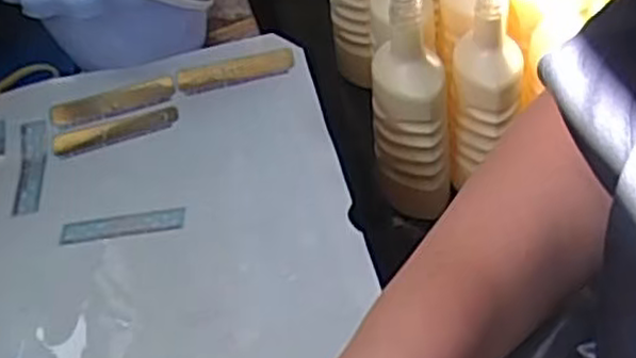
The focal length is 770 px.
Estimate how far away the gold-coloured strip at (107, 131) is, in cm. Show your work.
Edge pixels: (52, 147), (178, 115)
Physical size ≈ 9.8 cm
Size in pixels = √((178 - 52)² + (147 - 115)²) = 130 px
Depth = focal length × physical size / size in pixels = 770 × 9.8 / 130 = 58.0 cm
